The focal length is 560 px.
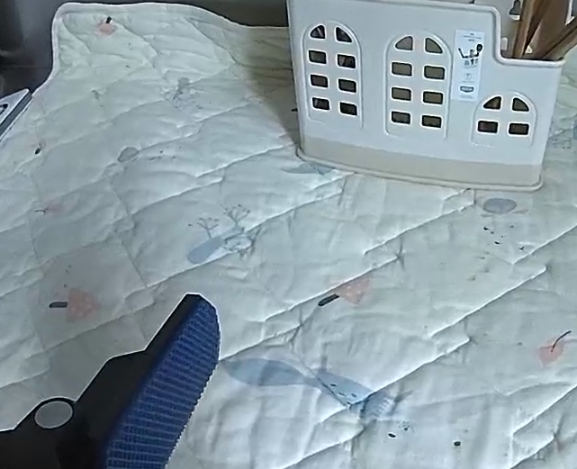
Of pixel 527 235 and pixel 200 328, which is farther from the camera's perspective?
pixel 527 235

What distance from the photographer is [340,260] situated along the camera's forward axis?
35.7 cm

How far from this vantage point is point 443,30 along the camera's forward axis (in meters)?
0.319

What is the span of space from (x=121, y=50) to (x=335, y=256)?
383 mm

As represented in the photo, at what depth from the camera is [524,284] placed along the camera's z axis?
0.320 m

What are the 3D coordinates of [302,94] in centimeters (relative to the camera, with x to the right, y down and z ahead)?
(0.9, -10.3, 40.4)

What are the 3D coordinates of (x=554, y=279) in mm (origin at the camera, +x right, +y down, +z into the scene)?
(164, 32, 318)

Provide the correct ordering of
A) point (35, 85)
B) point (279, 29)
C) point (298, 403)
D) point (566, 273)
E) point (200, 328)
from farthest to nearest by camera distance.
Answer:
point (35, 85) > point (279, 29) > point (566, 273) > point (298, 403) > point (200, 328)

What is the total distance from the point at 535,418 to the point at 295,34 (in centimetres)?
29.0

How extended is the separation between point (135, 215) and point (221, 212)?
6.9cm

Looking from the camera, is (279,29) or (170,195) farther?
(279,29)

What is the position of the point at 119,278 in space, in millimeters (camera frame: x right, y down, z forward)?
(-116, 32, 365)

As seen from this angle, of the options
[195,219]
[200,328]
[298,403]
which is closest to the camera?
[200,328]

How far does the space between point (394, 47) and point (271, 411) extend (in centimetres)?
23.6

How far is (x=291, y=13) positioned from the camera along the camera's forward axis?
36.2cm

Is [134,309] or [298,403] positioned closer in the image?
[298,403]

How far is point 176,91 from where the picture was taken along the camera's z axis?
0.546m

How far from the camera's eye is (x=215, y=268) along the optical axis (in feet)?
1.193

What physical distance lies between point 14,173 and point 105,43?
202mm

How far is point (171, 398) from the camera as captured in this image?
92 millimetres

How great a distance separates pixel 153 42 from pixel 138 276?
31.2 cm

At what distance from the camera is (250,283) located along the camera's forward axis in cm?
35.1

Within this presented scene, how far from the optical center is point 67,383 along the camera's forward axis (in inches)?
12.09
